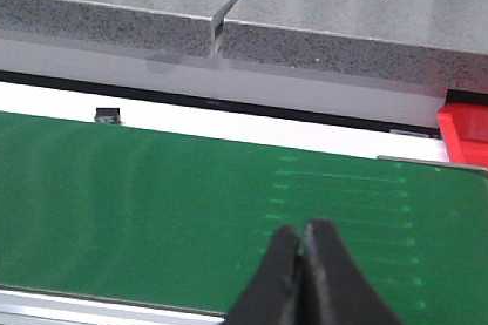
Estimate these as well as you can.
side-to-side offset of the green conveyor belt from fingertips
The TCP must translate sideways to align with the green conveyor belt, by 105 mm to the left.
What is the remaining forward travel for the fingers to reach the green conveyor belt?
Along the tool axis, the green conveyor belt sits beyond the tool tip by 167 mm.
